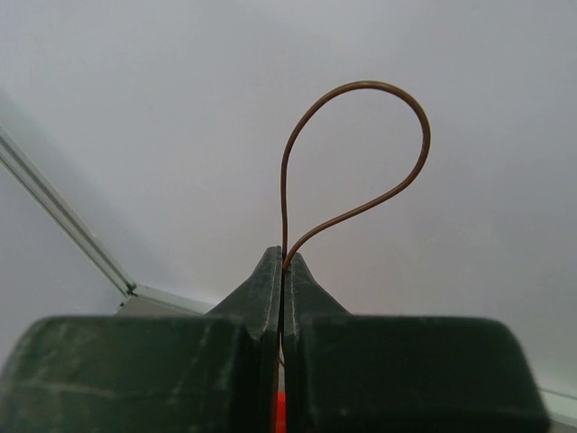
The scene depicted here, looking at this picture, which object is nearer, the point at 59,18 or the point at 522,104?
the point at 522,104

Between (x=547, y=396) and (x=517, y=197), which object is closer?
(x=517, y=197)

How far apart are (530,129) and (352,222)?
0.564 ft

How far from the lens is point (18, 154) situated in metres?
0.60

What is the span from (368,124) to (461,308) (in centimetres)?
22.6

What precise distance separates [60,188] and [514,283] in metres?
0.70

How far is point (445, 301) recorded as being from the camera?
375mm

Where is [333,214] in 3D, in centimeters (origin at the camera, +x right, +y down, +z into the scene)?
(4.5, -0.2, 36.5)

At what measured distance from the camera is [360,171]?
1.030ft

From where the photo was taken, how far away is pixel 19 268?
629mm

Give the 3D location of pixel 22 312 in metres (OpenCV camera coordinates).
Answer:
(-0.488, 0.176, 0.638)

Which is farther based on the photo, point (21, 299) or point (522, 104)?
point (21, 299)

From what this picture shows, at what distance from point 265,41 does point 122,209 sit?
16.46 inches

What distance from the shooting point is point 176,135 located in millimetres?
394

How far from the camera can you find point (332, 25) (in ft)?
0.80

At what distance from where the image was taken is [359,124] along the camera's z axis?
283 mm

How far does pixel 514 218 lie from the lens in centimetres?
27.7
